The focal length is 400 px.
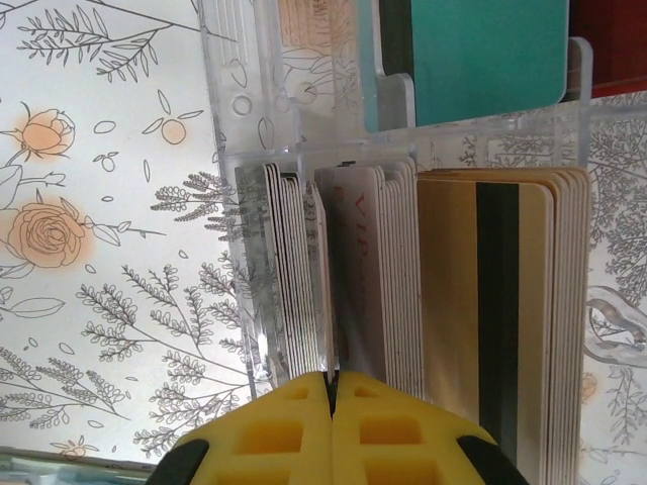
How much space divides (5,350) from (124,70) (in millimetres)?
125

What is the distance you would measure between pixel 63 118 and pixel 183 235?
62 millimetres

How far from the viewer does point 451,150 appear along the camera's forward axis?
16.4cm

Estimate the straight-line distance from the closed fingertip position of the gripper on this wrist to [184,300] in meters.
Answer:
0.10

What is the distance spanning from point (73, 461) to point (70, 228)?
0.347ft

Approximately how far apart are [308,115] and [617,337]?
0.18 m

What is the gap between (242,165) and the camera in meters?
0.16

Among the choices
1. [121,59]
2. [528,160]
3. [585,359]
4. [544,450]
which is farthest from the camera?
[585,359]

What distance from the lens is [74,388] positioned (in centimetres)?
16.8

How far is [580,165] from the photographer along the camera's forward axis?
0.17 meters

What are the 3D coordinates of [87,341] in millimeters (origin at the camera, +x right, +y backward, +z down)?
(-101, -165, 42)

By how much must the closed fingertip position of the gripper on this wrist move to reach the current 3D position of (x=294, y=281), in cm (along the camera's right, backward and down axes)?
(-0.9, -0.4, -2.6)

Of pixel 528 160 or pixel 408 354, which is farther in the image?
pixel 528 160

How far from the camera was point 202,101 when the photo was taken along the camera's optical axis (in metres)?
0.15

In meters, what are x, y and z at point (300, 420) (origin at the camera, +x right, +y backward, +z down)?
(-0.004, -0.069, 0.031)

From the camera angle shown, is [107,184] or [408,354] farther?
[107,184]

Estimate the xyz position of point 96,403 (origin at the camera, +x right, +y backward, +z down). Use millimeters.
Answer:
(-101, -171, 71)

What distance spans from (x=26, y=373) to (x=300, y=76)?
0.17 meters

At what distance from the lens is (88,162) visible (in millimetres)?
152

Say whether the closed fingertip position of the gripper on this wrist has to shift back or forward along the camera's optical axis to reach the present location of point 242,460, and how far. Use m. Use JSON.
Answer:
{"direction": "back", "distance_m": 0.035}

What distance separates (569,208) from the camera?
7.6 centimetres

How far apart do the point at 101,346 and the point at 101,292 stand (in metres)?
0.02

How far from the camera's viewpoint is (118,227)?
15.8 centimetres

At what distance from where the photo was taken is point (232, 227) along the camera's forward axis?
162mm

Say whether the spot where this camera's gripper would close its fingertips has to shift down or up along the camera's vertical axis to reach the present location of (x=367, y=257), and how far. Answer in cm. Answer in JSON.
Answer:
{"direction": "up", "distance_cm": 3.2}

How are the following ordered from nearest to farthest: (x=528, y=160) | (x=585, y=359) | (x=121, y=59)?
(x=121, y=59), (x=528, y=160), (x=585, y=359)

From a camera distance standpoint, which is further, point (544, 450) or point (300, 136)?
point (300, 136)
